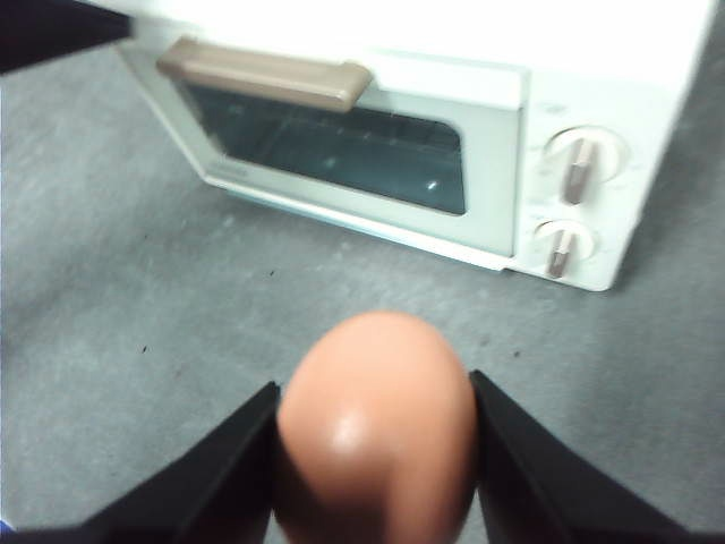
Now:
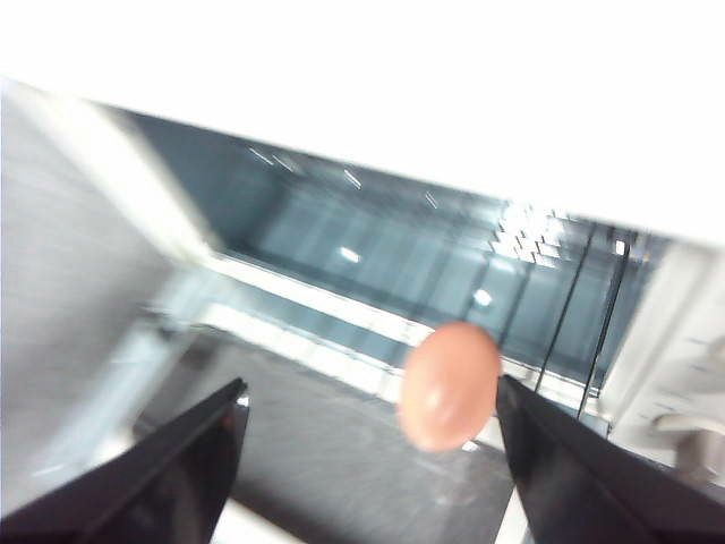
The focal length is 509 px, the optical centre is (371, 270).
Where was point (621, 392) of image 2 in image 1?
[513, 216]
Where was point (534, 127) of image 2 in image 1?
[430, 13]
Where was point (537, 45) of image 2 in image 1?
out of view
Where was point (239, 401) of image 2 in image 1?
on the gripper
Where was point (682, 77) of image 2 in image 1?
out of view
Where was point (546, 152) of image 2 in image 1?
[435, 26]
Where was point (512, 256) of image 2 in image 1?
hidden
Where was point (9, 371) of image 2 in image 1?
[67, 261]
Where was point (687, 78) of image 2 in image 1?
out of view
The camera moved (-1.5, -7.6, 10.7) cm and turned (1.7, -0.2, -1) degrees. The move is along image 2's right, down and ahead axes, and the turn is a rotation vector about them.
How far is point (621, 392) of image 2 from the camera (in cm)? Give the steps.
Same point in image 1: (513, 216)
Lens distortion: small
Without the rotation = (513, 216) rotated by (-1.7, 0.2, 1) degrees = (515, 234)
Disparity in y = 234 − 392 = -158 px
Pixels from centre = 234 − 270 = -36 px
Depth = (focal length × move down − pixels from centre × move ahead) / disparity = (509 × (-7.6) − (-36) × 10.7) / (-158) = (-3868.4 − (-385.2)) / (-158) = -3483.2 / (-158) = 22.0 cm
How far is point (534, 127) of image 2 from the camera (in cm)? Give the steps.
Same point in image 1: (430, 13)
Lens distortion: small
Without the rotation = (430, 13) rotated by (-1.7, 0.2, 1) degrees = (435, 33)
Disparity in x = 435 − 534 = -99 px
Pixels from centre = 435 − 371 = 64 px
Depth = (focal length × move right − pixels from centre × move ahead) / disparity = (509 × (-1.5) − 64 × 10.7) / (-99) = (-763.5 − 684.8) / (-99) = -1448.3 / (-99) = 14.6 cm
